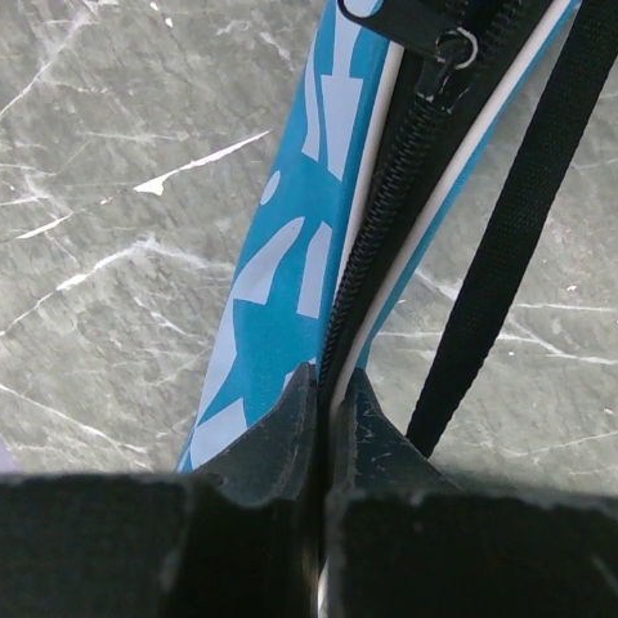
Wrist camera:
Would a stick that only spans the distance from the camera to the black zipper at x=464, y=44 be long enough to touch the strap at x=589, y=54 from the camera?
(1) yes
(2) no

(2)

Suppose a depth sensor read the strap at x=589, y=54 as exactly as far away as the black zipper at x=464, y=44, and the reading for the black zipper at x=464, y=44 was accurate. Was the reading for the strap at x=589, y=54 too low or too high?
(1) too high
(2) too low

(2)

For someone standing behind the camera and looking the same way, is the strap at x=589, y=54 to their left or right?
(1) left
(2) right

(2)

If this image were projected onto a thin screen and watched from in front of the screen, would the black zipper at x=464, y=44 appear to the left or right of the strap at x=589, y=54?
(1) left
(2) right

(1)

